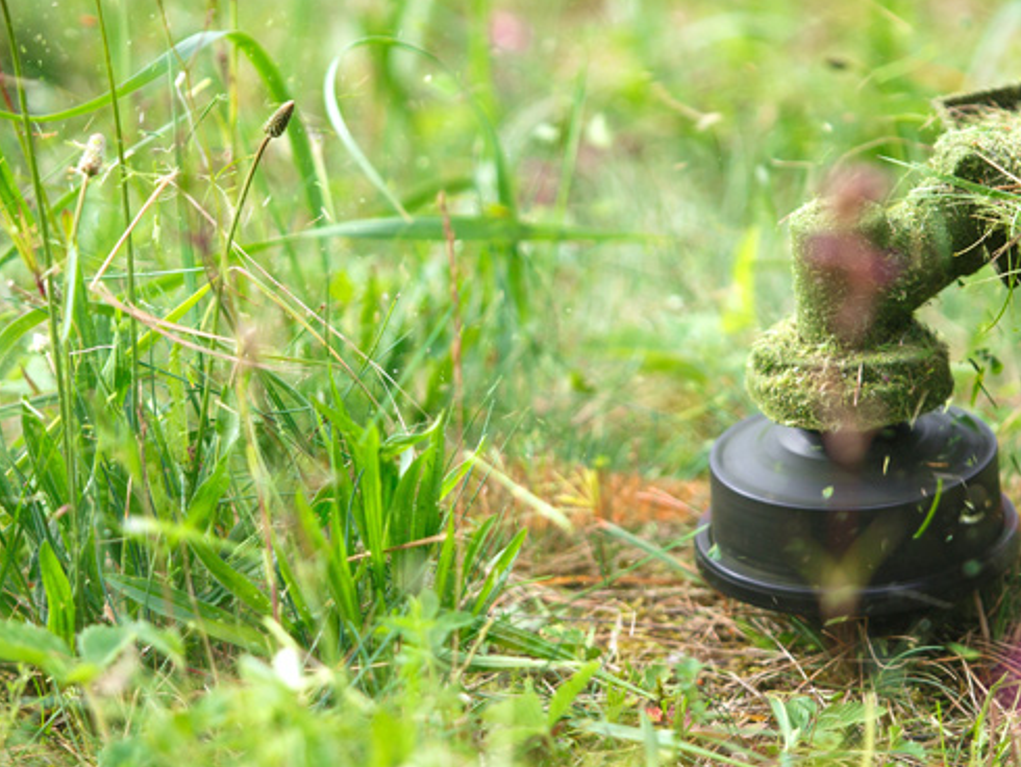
**Along whichever side is longest, how long is the black trimmer spool cap at (x=859, y=517)? I need it in cm. No need to be exact.**
Roughly 13 cm.

